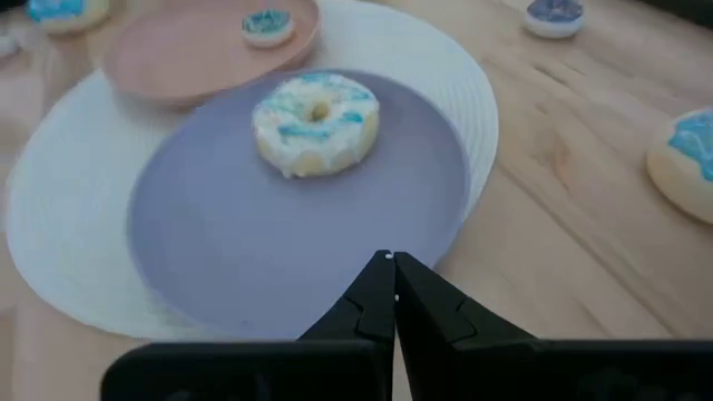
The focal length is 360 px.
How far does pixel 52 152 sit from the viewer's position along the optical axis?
0.279 meters

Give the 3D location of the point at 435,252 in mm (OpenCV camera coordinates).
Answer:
(37, 23, 172)

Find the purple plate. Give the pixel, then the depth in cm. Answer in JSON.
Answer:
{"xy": [224, 235], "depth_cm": 21.0}

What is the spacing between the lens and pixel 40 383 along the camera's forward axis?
175 millimetres

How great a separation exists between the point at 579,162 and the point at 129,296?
0.279m

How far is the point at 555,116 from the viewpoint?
10.03 inches

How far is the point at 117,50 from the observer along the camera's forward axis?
320mm

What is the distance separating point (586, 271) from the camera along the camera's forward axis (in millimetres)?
185

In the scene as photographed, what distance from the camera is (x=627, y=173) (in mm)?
219

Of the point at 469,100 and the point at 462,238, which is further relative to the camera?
the point at 469,100

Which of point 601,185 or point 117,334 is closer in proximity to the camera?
point 117,334

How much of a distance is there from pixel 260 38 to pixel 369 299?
0.311m

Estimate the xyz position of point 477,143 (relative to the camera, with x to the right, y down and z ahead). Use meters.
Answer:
(0.080, -0.040, 0.242)

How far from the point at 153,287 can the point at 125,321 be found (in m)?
0.036

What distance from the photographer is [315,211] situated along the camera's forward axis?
8.50 inches

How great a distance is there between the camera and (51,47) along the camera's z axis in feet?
1.274

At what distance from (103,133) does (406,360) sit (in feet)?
1.006

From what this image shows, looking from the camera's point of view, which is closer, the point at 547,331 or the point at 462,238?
the point at 547,331
